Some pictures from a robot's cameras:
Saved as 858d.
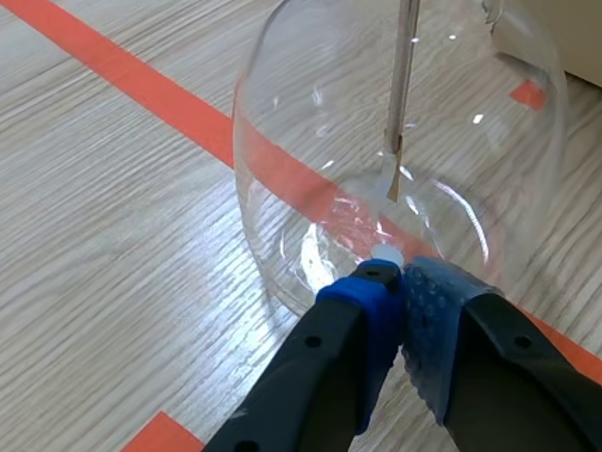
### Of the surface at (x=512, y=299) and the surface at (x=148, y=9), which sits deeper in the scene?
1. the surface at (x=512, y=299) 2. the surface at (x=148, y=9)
2

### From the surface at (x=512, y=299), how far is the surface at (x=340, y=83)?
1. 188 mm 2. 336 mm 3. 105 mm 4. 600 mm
3

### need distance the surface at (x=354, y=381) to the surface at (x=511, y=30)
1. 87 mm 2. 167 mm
1

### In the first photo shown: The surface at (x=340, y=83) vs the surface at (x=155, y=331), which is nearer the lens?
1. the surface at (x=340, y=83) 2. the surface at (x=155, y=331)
1

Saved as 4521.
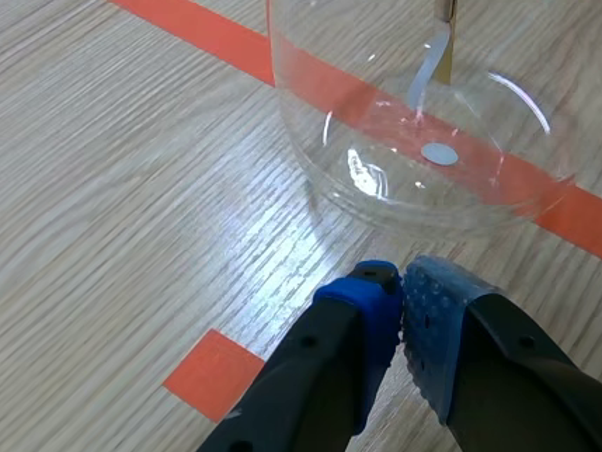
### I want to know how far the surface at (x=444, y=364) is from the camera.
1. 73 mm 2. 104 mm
2

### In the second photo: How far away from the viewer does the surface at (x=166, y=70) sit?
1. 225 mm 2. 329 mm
1

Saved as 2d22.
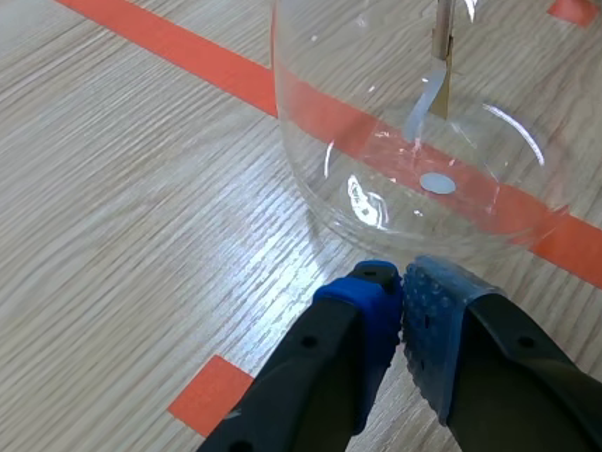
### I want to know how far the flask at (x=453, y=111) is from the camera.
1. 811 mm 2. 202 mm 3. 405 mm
2

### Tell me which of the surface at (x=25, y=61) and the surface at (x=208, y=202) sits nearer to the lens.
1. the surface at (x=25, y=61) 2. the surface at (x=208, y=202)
2

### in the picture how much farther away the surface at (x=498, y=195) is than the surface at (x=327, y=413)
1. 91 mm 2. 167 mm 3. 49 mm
1

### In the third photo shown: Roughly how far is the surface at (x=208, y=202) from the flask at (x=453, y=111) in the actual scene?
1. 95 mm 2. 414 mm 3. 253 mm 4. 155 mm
1

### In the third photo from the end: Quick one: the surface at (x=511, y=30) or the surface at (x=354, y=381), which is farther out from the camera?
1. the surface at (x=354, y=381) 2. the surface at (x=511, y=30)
2

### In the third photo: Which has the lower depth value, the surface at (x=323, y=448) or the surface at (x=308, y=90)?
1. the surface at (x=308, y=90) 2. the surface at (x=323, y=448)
2

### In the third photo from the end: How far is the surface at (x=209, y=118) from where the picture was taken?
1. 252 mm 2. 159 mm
1

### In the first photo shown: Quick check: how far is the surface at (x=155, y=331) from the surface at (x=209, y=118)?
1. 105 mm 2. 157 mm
1

